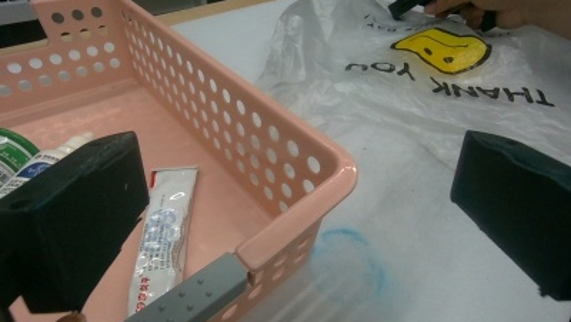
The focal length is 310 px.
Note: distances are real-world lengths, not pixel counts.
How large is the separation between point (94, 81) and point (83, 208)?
29.1cm

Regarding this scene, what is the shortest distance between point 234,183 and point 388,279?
12.0cm

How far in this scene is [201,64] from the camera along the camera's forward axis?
19.8cm

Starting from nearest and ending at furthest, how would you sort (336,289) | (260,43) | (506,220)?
1. (506,220)
2. (336,289)
3. (260,43)

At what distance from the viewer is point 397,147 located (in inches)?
10.61

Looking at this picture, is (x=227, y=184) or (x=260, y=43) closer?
(x=227, y=184)

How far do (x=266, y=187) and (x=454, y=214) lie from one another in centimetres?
13.7

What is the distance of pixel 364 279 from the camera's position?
0.596 feet

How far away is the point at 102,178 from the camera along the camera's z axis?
0.067 m

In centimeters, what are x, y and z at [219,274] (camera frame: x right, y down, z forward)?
(-2.0, 3.4, 9.3)

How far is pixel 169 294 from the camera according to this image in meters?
0.087

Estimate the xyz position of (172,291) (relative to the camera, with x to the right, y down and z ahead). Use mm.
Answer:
(-32, 37, 88)

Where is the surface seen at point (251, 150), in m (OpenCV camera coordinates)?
(-0.020, -0.006, 0.190)

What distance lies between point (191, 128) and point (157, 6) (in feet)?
5.448

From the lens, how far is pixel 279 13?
1.616ft

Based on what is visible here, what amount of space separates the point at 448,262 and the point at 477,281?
1.8 cm

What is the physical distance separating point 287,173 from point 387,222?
8.8 centimetres

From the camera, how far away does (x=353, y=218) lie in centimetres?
21.3

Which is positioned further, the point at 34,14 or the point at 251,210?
the point at 34,14

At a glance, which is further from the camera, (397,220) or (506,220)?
(397,220)

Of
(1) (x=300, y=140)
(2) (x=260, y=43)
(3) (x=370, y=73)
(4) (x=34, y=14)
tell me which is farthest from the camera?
(2) (x=260, y=43)

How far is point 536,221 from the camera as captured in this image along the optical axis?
62 millimetres

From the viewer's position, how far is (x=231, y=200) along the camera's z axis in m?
0.216
